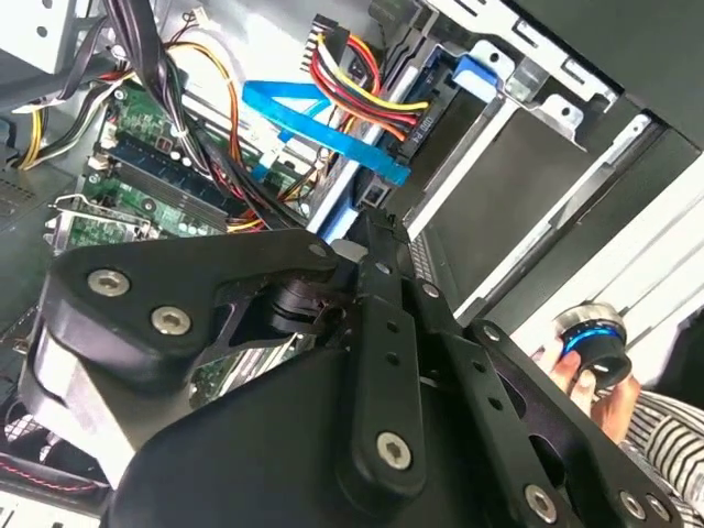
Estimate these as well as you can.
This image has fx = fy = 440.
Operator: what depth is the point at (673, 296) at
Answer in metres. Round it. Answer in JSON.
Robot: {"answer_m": 0.41}
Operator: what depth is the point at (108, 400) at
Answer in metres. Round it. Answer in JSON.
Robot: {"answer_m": 0.06}
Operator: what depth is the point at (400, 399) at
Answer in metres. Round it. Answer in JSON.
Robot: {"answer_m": 0.07}
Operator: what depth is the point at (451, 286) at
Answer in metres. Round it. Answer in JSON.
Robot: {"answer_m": 0.27}
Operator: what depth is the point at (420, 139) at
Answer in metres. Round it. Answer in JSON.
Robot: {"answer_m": 0.17}
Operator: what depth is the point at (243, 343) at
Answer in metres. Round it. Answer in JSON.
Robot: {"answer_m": 0.10}
